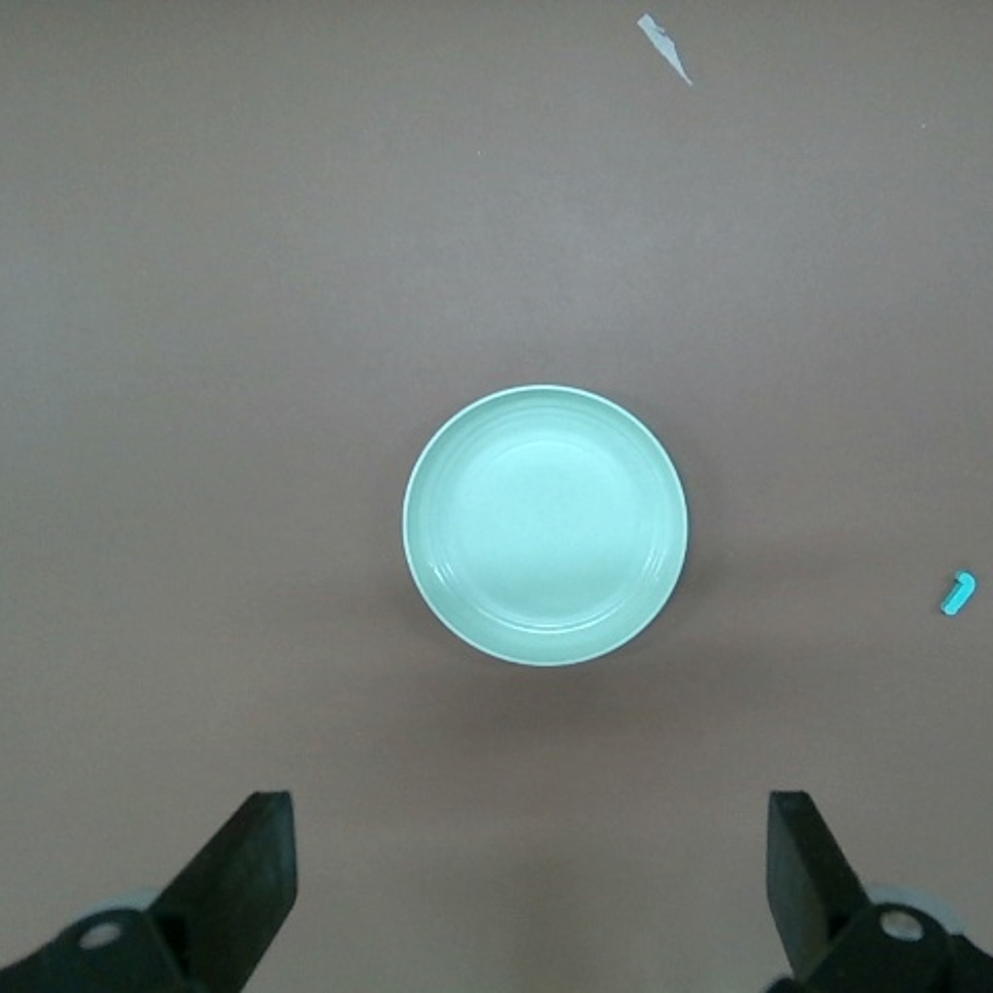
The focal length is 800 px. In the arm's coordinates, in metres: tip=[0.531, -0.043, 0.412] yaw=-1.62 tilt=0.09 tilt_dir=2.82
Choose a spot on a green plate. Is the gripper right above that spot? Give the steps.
Green plate: at (547, 507)
Going straight down, the gripper lands at: (583, 492)
Offset right in the image ≈ -0.026 m
Offset up in the image ≈ -0.011 m
Image right, in the arm's axes = (cos(yaw), sin(yaw)) = (cos(-1.62), sin(-1.62)) = (-0.049, -0.999)
Image up, in the arm's axes = (-sin(yaw), cos(yaw)) = (0.999, -0.049)
Move = offset right × image right + offset up × image up = -0.026 × (-0.049, -0.999) + (-0.011) × (0.999, -0.049) = (-0.010, 0.027) m
New position = tip + move = (0.531, -0.043) + (-0.010, 0.027) = (0.521, -0.016) m
Length of the move = √((-0.010)² + 0.027²) = 0.029 m
Lined up (within 0.02 m)? 0.029 ≥ 0.02, so no
